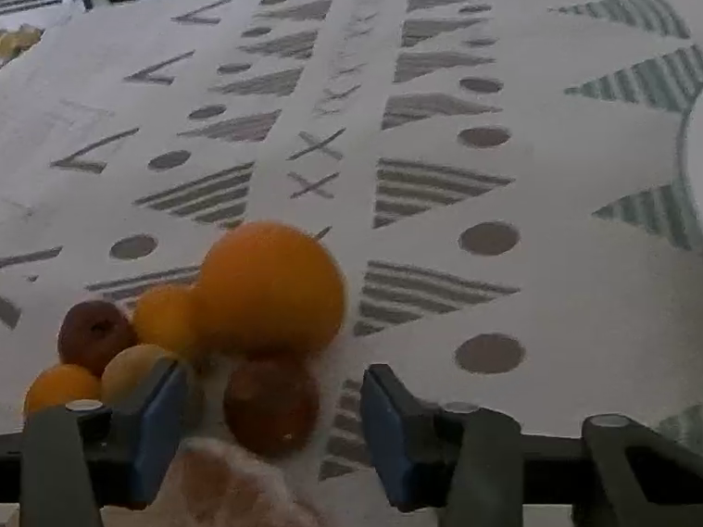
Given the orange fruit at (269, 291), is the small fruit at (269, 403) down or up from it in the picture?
Down
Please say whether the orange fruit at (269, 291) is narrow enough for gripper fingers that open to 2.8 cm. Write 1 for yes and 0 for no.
0
